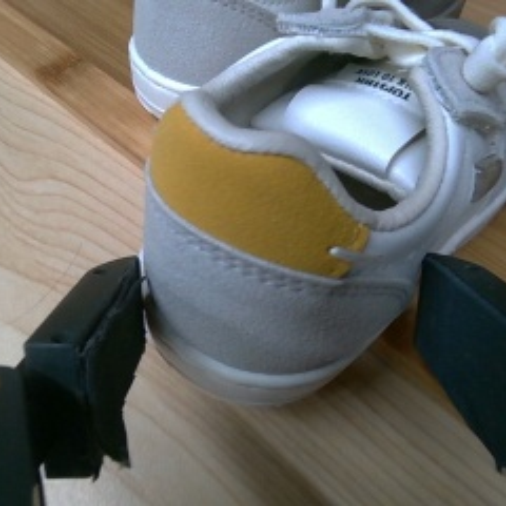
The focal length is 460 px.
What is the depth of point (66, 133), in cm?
18.7
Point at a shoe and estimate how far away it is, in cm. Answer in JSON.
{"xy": [292, 161], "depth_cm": 6.9}
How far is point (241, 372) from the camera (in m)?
0.089
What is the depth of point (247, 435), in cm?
12.5
